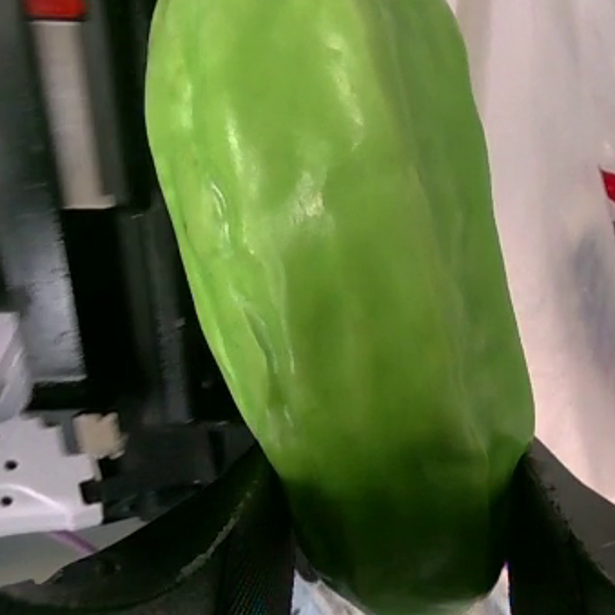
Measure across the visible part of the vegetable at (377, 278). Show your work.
Real size ≈ 5.0 cm
Edges: (198, 314), (501, 254)
Size in the image = √((501 − 198)² + (314 − 254)²) = 309 px
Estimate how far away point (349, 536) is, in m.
0.12
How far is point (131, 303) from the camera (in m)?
0.14
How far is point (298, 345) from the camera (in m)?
0.10
